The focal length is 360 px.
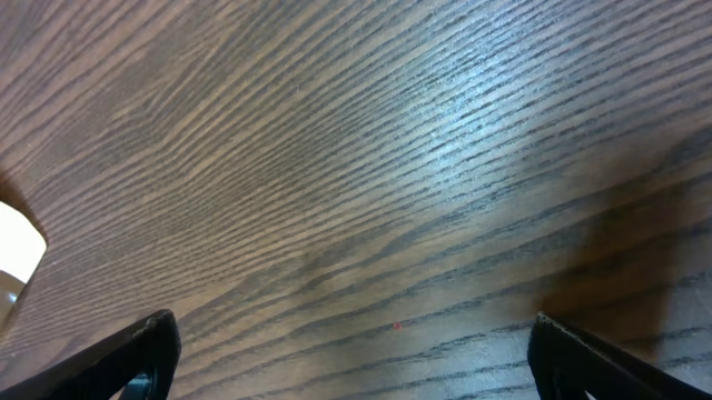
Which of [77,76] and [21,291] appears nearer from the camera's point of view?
[77,76]

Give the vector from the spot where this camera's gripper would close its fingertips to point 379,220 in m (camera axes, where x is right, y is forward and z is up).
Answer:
(0.009, 0.027, 0.027)

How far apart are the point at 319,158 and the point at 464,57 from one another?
5.7 centimetres

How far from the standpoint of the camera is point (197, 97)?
0.148 metres

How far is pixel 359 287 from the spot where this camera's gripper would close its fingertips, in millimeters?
34

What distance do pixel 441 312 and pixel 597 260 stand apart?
0.156 ft

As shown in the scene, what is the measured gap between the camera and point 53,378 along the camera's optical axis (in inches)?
2.35

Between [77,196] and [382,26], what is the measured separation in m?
0.190

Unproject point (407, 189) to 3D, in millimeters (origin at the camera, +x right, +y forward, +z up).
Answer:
(18, 116, 3)

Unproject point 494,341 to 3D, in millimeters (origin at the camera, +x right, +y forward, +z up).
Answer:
(44, 111, -45)

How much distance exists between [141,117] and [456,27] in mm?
142

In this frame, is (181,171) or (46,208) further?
(46,208)

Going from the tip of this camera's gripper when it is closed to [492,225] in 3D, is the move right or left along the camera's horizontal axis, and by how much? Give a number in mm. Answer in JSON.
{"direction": "right", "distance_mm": 41}

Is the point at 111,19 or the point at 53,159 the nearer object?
the point at 111,19

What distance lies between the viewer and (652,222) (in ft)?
0.295

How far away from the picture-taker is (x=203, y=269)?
0.533ft

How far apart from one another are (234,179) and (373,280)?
6.9 cm

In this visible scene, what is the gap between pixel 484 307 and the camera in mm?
111

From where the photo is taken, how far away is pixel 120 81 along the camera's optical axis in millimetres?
168

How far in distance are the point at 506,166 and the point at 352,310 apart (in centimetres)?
7.3

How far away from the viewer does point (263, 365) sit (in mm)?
155

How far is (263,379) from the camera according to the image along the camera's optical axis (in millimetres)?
156

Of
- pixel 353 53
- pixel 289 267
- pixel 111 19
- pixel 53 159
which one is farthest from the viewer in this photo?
pixel 53 159

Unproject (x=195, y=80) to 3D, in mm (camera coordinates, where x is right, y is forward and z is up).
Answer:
(-65, 148, 49)

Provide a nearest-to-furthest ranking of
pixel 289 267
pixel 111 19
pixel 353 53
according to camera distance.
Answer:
pixel 353 53 → pixel 289 267 → pixel 111 19

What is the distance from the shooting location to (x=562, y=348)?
80mm

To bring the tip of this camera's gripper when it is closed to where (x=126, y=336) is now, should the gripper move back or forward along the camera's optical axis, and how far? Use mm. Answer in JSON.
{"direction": "back", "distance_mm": 19}
